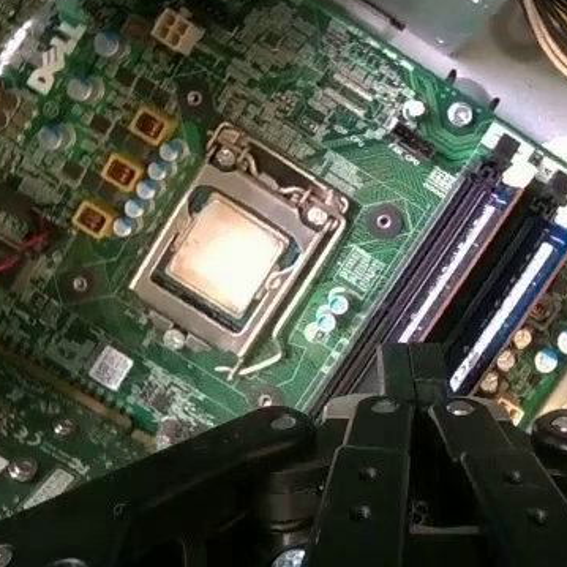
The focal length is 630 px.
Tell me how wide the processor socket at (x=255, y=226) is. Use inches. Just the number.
2.0
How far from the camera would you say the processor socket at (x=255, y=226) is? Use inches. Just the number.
8.1
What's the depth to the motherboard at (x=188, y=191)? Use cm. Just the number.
20.6
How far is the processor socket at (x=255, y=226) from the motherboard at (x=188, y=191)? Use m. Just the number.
0.025
